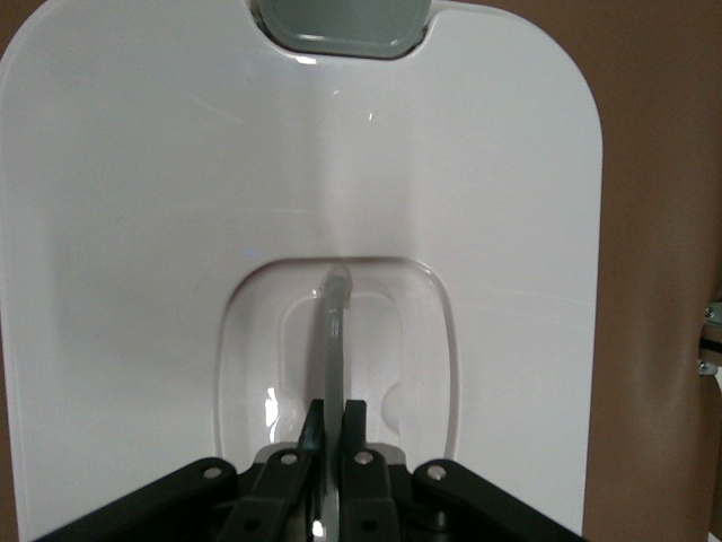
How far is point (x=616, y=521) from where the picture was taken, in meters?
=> 0.482
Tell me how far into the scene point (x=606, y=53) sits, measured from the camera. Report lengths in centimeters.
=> 42.2
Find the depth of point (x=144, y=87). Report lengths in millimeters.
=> 148
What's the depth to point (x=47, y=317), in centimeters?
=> 15.2
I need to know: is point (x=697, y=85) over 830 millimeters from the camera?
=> No.
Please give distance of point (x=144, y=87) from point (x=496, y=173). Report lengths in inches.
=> 5.2
